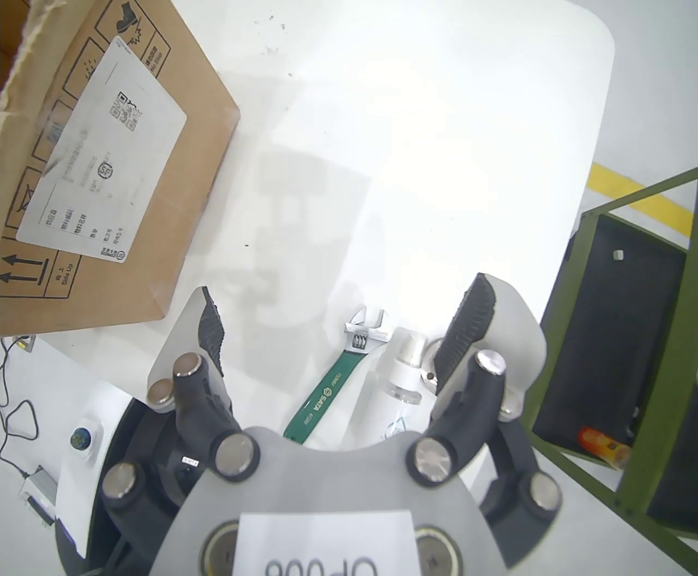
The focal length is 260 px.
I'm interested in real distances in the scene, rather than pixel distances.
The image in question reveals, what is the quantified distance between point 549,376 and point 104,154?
0.929 meters

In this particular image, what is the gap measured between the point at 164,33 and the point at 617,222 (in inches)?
40.84

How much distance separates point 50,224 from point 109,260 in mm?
52

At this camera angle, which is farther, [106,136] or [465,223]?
[465,223]

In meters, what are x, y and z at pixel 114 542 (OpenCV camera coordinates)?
(-0.507, 0.601, 0.510)

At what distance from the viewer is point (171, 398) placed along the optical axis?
3.03 inches

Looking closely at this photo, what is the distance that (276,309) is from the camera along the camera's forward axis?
25.8 cm

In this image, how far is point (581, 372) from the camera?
66.0 cm

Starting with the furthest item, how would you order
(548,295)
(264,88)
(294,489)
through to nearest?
1. (264,88)
2. (548,295)
3. (294,489)

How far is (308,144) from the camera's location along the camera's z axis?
271 millimetres

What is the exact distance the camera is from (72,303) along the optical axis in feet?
0.532

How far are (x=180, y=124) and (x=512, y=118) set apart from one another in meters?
0.312

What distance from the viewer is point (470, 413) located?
0.219 ft

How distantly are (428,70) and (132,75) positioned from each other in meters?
0.268

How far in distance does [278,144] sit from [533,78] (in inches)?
11.00

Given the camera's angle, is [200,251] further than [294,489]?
Yes

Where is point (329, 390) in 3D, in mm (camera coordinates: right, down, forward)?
(-10, 104, 238)

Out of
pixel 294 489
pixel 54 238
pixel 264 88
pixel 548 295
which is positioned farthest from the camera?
pixel 264 88

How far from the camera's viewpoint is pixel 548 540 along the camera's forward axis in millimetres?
740

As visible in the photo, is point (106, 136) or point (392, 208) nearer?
point (106, 136)

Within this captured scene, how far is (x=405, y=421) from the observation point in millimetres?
202

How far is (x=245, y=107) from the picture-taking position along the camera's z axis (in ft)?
0.921

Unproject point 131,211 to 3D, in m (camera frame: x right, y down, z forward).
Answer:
(-0.155, -0.048, 0.189)
